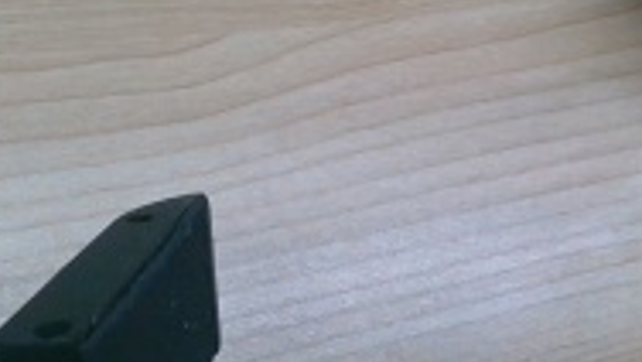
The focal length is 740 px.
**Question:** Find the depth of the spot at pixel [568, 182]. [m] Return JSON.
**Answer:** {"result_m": 0.160}

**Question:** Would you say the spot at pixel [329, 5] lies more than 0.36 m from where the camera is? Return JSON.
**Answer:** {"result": false}

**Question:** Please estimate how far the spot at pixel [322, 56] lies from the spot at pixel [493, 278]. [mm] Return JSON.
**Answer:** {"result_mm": 64}

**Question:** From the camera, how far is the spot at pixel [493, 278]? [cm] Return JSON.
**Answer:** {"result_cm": 14.6}

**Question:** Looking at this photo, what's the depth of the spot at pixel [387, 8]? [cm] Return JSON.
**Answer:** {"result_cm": 18.2}

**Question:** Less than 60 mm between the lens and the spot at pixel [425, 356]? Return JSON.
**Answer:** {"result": false}

